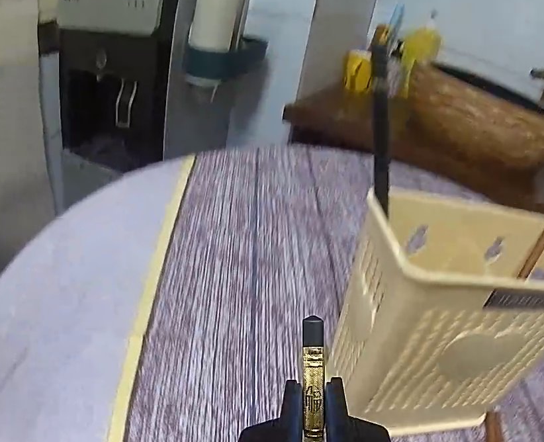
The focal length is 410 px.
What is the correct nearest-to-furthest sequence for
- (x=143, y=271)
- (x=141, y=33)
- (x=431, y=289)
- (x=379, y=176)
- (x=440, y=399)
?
(x=431, y=289), (x=379, y=176), (x=440, y=399), (x=143, y=271), (x=141, y=33)

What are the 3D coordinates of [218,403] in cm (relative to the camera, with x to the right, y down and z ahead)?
(-3.9, 12.4, 25.7)

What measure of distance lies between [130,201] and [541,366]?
1.547 ft

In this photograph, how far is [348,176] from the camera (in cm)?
57.4

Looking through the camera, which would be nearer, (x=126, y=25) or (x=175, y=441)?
(x=175, y=441)

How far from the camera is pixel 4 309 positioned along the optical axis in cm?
29.4

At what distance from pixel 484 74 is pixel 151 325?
3.585 ft

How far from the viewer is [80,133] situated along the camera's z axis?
889 mm

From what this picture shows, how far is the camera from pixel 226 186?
1.636 feet

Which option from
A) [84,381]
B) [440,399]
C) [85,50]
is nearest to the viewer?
[440,399]

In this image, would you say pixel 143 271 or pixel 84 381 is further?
pixel 143 271

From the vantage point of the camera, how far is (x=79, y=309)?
309 mm

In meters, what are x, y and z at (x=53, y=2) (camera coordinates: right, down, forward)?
(-0.490, -0.505, 0.716)

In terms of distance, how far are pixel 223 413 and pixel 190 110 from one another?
691mm

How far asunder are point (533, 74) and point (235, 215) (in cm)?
85.0

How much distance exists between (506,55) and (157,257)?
1.061 meters

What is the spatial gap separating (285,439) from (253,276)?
291mm

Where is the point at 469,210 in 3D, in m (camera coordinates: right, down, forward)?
(0.116, -0.010, 0.221)

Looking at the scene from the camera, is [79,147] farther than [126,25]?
Yes

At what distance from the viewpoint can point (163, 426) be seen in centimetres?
23.6

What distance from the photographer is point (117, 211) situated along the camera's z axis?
1.410 feet

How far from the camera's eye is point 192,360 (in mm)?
285

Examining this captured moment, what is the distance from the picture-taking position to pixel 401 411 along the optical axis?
0.233 metres
